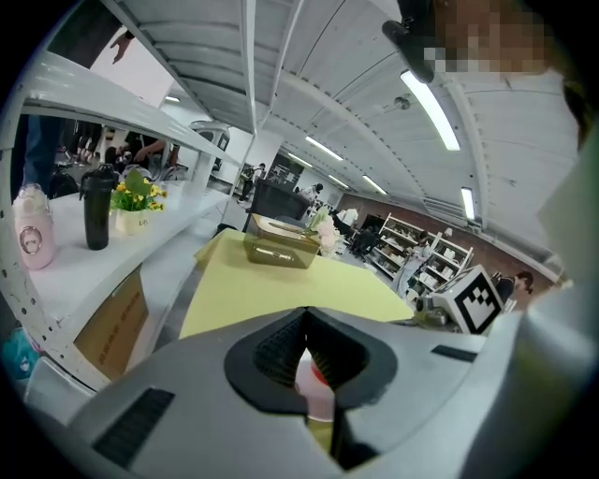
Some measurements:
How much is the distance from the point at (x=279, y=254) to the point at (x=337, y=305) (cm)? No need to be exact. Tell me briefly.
Estimated: 21 cm.
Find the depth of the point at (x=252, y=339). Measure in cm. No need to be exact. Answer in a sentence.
It's about 6 cm away.
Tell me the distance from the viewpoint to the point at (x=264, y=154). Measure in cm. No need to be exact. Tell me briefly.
Maybe 463 cm.
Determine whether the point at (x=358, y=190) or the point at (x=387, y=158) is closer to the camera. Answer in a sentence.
The point at (x=387, y=158) is nearer.
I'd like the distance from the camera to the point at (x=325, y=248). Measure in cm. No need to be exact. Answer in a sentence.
It's about 41 cm away.
